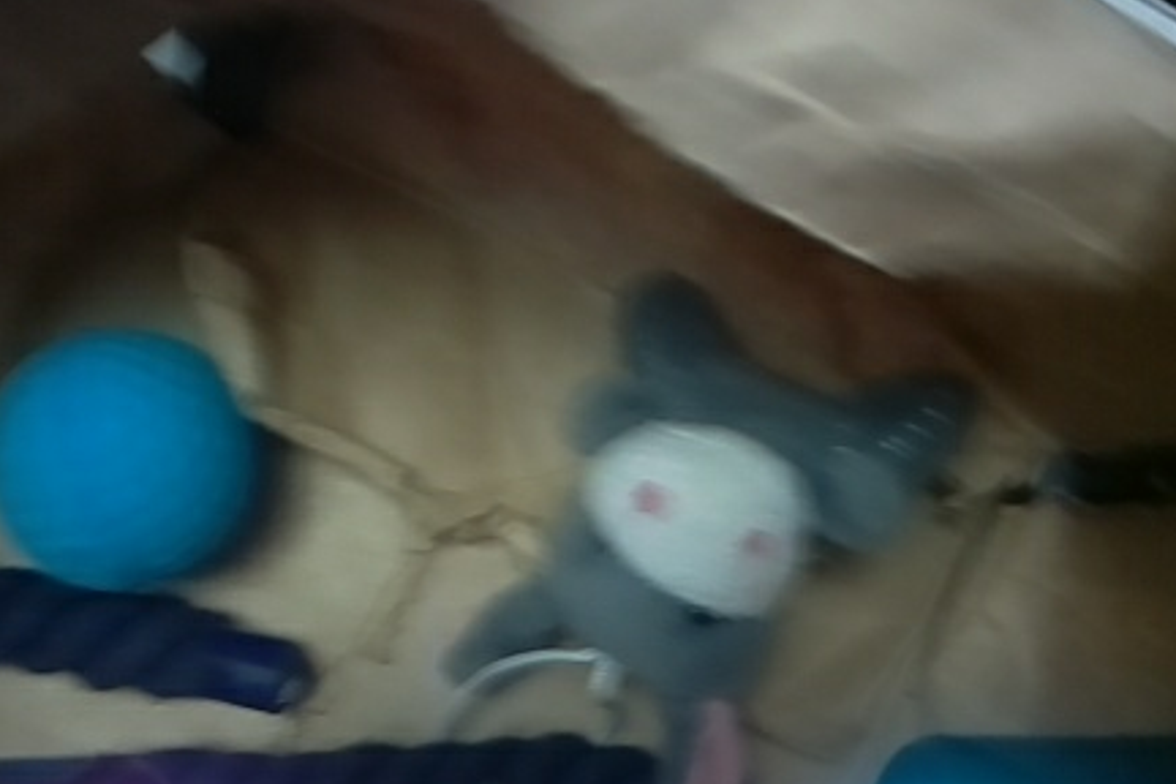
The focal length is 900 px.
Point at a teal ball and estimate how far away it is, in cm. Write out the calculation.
Pixel: (112, 458)
Edge pixels: (121, 333), (121, 589)
Size in the image = 589 - 333 = 256 px
Actual size: about 4.0 cm
Depth = focal length * actual size / size in the image = 900 * 4.0 / 256 = 14.1 cm
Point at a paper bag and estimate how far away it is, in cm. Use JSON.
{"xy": [896, 58], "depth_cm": 6.4}
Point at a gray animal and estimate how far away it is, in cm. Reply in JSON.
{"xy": [720, 521], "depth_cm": 11.8}
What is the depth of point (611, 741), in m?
0.151
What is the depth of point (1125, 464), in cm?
12.7
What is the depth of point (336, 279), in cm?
16.0
